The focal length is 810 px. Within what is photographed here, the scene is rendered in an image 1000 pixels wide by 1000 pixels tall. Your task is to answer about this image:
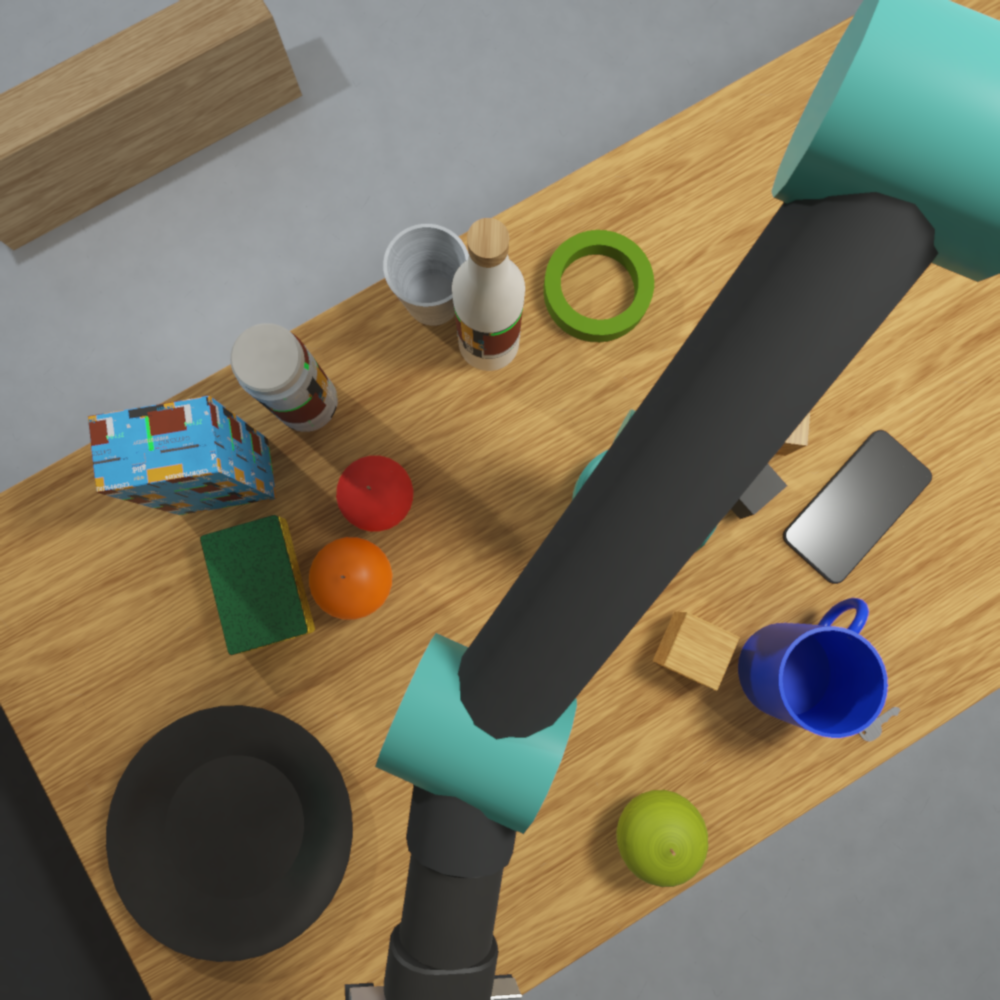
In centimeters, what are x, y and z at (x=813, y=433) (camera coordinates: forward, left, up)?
(79.2, -30.8, 6.5)

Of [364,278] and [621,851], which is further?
[364,278]

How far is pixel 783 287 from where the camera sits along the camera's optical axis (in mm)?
318

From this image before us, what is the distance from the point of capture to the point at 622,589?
0.376 meters

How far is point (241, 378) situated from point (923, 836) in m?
1.654

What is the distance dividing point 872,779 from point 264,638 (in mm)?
1415

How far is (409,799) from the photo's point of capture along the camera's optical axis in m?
0.745

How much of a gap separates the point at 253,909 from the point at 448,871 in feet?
1.261

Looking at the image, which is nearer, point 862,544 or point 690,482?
point 690,482

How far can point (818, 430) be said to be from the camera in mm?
793

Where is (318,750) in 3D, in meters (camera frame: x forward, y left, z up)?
(0.733, 0.165, -0.228)

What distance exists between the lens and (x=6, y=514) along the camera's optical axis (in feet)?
2.537

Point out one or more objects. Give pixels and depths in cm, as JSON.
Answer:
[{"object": "key", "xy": [876, 727], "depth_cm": 75.5}]

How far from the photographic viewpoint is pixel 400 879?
0.737m

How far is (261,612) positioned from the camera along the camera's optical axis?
2.393 feet

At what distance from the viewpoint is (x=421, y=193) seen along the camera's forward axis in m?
1.794

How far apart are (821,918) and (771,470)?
1.290 m

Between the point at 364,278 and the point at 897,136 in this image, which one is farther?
the point at 364,278
